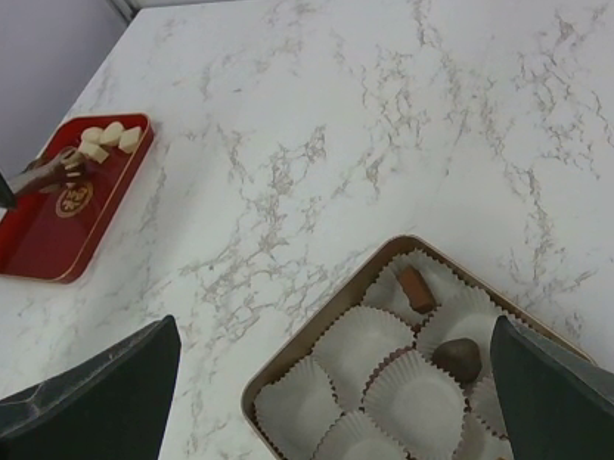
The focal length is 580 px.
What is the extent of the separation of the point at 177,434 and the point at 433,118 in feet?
1.23

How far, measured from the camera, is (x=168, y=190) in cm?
66.4

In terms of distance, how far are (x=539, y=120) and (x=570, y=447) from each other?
46.7 cm

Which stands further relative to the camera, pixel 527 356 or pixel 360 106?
pixel 360 106

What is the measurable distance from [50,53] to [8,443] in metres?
0.93

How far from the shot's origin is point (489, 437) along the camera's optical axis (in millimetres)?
364

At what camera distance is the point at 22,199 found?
749 mm

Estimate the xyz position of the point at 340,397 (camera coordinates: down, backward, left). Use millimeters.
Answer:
(122, -416, -25)

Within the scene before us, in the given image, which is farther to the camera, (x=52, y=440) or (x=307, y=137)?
(x=307, y=137)

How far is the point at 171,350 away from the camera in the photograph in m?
0.15

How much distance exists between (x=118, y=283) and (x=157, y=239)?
61 mm

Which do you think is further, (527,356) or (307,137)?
(307,137)

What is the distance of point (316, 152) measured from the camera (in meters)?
0.60

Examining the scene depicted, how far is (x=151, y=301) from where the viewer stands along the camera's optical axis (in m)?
0.58

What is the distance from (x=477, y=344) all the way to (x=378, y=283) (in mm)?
91

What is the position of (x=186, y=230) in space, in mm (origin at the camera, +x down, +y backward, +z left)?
(1, -618, 126)

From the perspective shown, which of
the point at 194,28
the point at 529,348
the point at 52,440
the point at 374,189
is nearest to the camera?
the point at 52,440

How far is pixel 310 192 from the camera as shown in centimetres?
57.5

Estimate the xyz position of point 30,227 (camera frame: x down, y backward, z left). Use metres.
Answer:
(-0.002, -0.731, 0.342)

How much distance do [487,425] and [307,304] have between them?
19.3 centimetres

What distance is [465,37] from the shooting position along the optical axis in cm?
60.9

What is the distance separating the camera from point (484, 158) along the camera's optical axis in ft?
1.68

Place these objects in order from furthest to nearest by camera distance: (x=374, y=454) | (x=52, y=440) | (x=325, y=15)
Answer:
(x=325, y=15), (x=374, y=454), (x=52, y=440)
